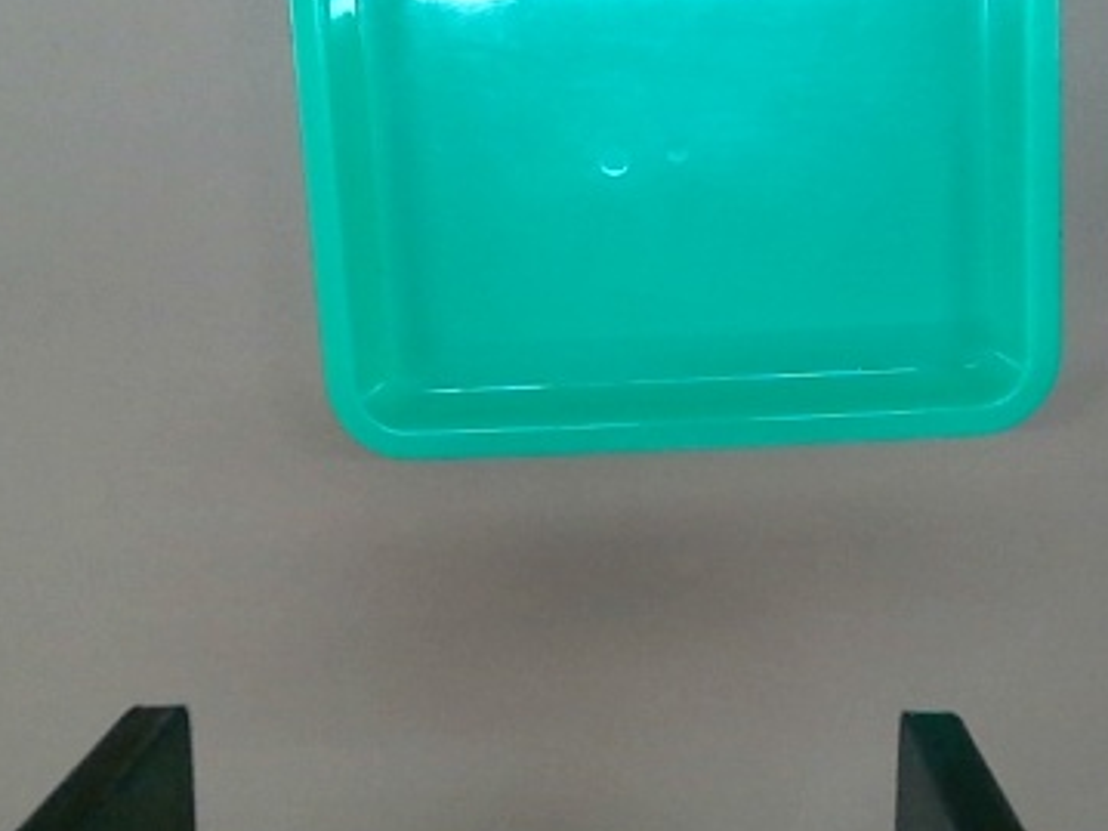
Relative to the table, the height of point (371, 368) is 2.7 centimetres.
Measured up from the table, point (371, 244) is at 1.8 centimetres.
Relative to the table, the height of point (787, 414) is 2.7 centimetres.
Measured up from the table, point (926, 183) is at 0.0 centimetres.
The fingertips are 40.7 centimetres off the table.
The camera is 55.9 centimetres above the table.
